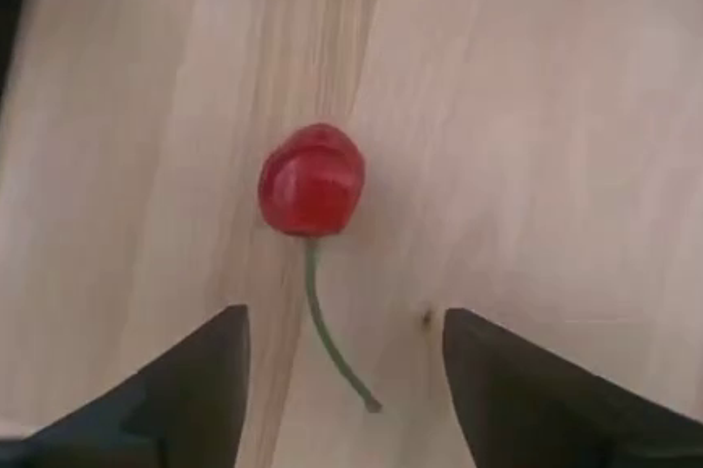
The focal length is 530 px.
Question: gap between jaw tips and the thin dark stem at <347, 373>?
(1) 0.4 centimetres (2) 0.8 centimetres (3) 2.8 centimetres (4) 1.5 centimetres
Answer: 3

